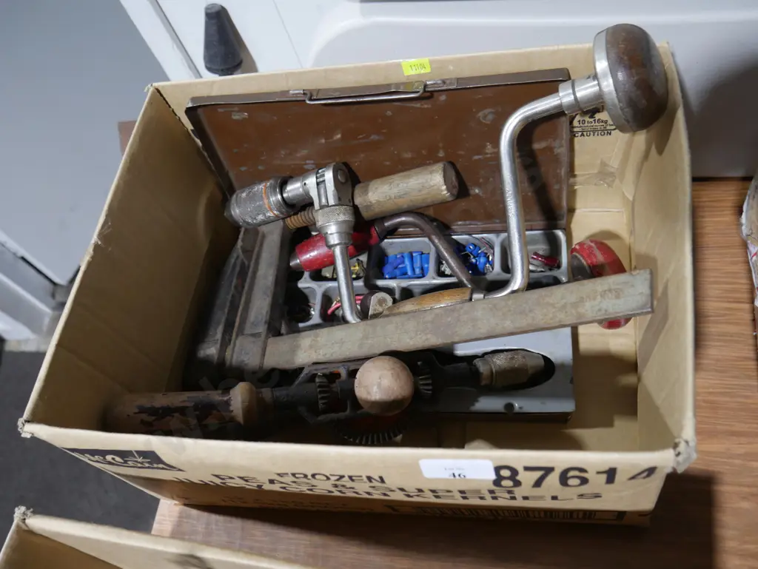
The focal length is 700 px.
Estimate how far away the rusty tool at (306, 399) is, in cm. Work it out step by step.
Edge pixels: (106, 430), (549, 360)
True size parallel to the image plane ≈ 33.9 cm
Size in the image = sqrt((549 - 106)^2 + (430 - 360)^2) = 448 px
Depth = focal length * true size / size in the image = 700 * 33.9 / 448 = 53.0 cm
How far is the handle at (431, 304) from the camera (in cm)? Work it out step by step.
Edge pixels: (384, 310), (471, 293)
True size parallel to the image plane ≈ 6.9 cm
Size in the image = sqrt((471 - 384)^2 + (310 - 293)^2) = 89 px
Depth = focal length * true size / size in the image = 700 * 6.9 / 89 = 54.3 cm
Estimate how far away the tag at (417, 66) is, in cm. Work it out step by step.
Edge pixels: (402, 68), (430, 65)
True size parallel to the image plane ≈ 2.2 cm
Size in the image = sqrt((430 - 402)^2 + (68 - 65)^2) = 28 px
Depth = focal length * true size / size in the image = 700 * 2.2 / 28 = 55.0 cm
